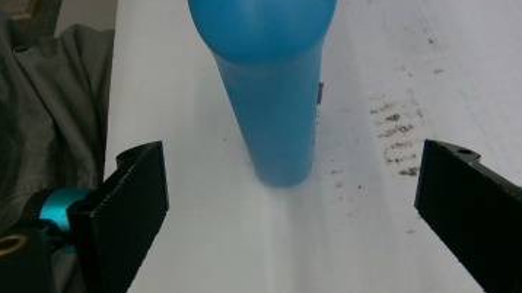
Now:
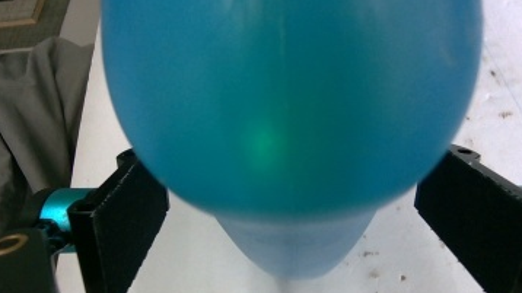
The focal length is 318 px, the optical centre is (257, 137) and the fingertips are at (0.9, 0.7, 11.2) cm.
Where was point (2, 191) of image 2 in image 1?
[49, 146]
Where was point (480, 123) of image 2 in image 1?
[419, 78]
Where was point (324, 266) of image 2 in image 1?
[302, 178]
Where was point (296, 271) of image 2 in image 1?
[282, 182]
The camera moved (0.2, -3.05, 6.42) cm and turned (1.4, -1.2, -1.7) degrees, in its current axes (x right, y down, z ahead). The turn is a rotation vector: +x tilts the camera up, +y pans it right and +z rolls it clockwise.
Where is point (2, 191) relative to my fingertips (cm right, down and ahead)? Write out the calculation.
Match in image 1: (49, 146)
Lens distortion: small
Without the rotation = (49, 146) rotated by (-1.4, 1.2, 1.7) degrees = (58, 148)
Shift in x = 58 − 2 = 56 px
Pixels from centre = 58 − 257 = -199 px
Depth = (focal length × move right − pixels from centre × move ahead) / shift = (318 × 0.2 − (-199) × 6.42) / 56 = (63.6 − (-1277.58)) / 56 = 1341.18 / 56 = 23.9 cm
Right of the camera ≈ -19.4 cm
Down from the camera ≈ 4.1 cm
From the fingertips = (right, down, depth) − fingertips = (-19.4, 4.1, 23.9) − (0.9, 0.7, 11.2) = (-20.3, 3.4, 12.7) cm
If I closed now, would that point be between the fingertips? no
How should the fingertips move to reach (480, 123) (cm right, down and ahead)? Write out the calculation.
Match in image 1: (419, 78)
Lens distortion: small
Without the rotation = (419, 78) rotated by (-1.4, 1.2, 1.7) degrees = (428, 90)
Shift in x = 428 − 480 = -52 px
Pixels from centre = 428 − 257 = 171 px
Depth = (focal length × move right − pixels from centre × move ahead) / shift = (318 × 0.2 − 171 × 6.42) / (-52) = (63.6 − 1097.82) / (-52) = -1034.22 / (-52) = 19.9 cm
Right of the camera ≈ 14.1 cm
Down from the camera ≈ -0.9 cm
From the fingertips = (right, down, depth) − fingertips = (14.1, -0.9, 19.9) − (0.9, 0.7, 11.2) = (13.2, -1.6, 8.7) cm
If I closed now, would that point be between the fingertips? no
